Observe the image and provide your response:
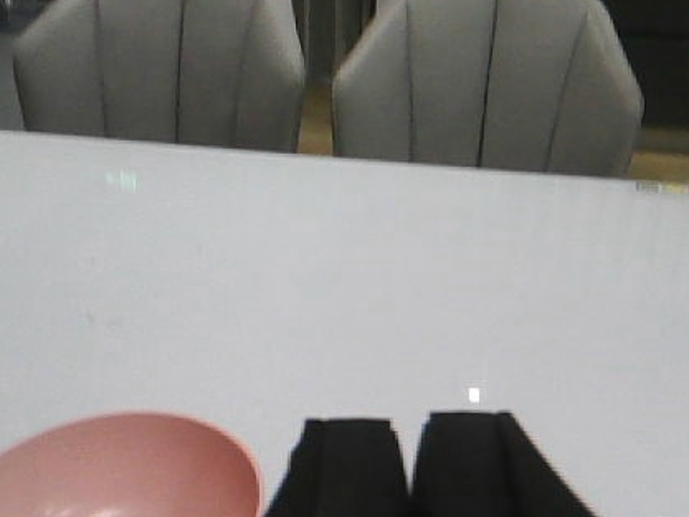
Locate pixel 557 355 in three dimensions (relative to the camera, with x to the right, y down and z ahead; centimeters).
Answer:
(15.2, 6.9, 57.2)

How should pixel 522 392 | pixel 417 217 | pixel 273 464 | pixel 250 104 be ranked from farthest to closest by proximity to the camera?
pixel 250 104 > pixel 417 217 > pixel 522 392 > pixel 273 464

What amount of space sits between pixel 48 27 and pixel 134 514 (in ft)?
3.641

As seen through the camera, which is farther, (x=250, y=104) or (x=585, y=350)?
(x=250, y=104)

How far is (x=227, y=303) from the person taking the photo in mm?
629

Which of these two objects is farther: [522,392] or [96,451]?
[522,392]

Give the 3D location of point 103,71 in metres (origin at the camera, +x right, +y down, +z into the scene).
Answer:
(-0.402, -0.313, 1.393)

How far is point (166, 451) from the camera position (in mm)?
413

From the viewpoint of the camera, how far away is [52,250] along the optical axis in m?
0.703

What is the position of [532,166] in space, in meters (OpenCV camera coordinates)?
(0.300, -0.147, 1.279)

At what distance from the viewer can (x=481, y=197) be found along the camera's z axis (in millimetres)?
840

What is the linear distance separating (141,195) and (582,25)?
0.751 metres

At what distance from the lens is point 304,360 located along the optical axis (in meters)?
0.561

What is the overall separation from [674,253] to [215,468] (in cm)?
49.9

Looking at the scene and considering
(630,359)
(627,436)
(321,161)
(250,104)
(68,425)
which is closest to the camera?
(68,425)

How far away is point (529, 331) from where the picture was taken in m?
0.601

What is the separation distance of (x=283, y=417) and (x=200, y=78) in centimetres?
99.9

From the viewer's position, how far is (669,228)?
2.563 ft

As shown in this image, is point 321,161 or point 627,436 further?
point 321,161

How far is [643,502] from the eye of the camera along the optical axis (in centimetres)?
44.3

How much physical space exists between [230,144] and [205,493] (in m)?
1.043

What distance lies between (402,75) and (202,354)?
816mm

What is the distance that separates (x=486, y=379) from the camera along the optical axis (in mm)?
545
